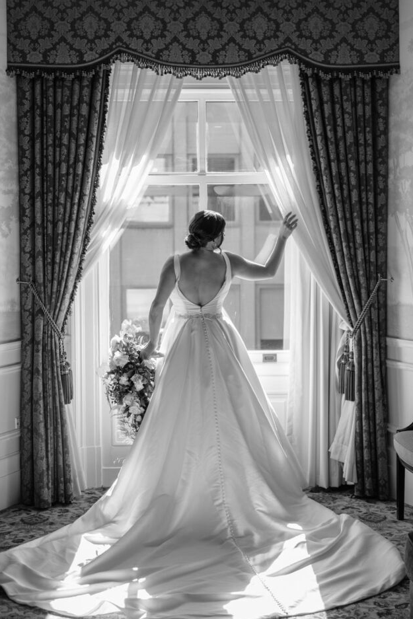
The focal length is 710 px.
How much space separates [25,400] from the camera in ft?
14.9

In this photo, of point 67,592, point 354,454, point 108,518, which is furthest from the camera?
point 354,454

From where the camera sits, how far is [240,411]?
3967 millimetres

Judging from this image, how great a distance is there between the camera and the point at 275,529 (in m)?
3.71

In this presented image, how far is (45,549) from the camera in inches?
143

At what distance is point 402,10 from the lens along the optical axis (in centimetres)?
448

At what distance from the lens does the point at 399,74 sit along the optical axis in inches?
178

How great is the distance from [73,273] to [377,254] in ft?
6.48

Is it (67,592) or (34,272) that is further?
(34,272)

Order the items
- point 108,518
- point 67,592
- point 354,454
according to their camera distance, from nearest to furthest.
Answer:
point 67,592 < point 108,518 < point 354,454

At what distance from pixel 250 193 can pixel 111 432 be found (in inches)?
76.6

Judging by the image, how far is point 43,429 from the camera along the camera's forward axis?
452 centimetres

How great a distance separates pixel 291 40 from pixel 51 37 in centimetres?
151

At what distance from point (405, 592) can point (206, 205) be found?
282cm

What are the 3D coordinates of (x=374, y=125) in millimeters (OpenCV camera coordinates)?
(1090, -1193, 4613)

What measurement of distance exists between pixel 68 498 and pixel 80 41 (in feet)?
9.52

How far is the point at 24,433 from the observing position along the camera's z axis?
4.55 meters

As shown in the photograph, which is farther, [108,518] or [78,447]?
[78,447]

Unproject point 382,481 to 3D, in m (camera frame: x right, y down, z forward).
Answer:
(1.14, 1.11, 4.61)

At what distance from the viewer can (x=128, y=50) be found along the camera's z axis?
4.43m

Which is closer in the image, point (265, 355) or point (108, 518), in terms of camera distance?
point (108, 518)

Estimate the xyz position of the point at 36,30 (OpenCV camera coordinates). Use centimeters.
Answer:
(-106, -175, 444)

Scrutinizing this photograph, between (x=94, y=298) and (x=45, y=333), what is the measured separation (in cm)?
51
